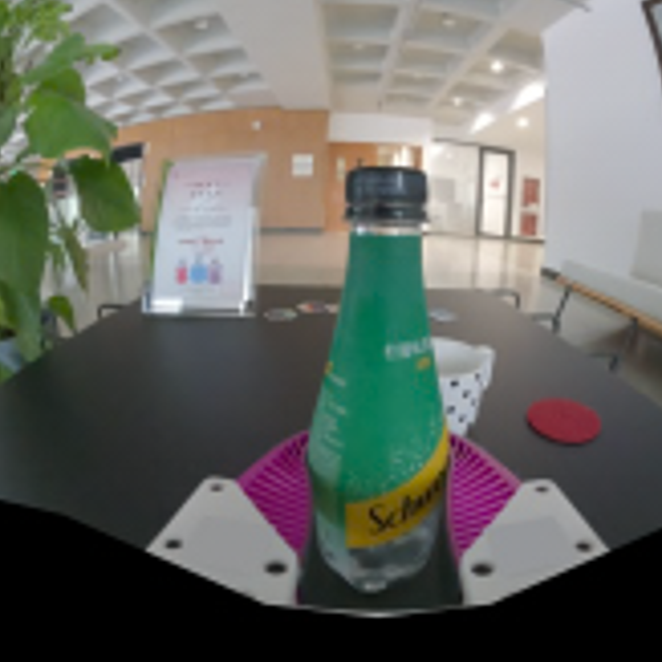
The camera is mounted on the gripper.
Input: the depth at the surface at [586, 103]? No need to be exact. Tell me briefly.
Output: 7 feet.
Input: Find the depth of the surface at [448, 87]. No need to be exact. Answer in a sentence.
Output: The surface at [448, 87] sits about 16 feet away.
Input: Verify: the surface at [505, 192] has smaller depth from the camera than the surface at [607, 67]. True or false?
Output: false
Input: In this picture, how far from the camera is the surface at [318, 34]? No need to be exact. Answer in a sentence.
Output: The camera is 11 feet from the surface at [318, 34].
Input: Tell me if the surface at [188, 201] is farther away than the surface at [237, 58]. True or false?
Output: false
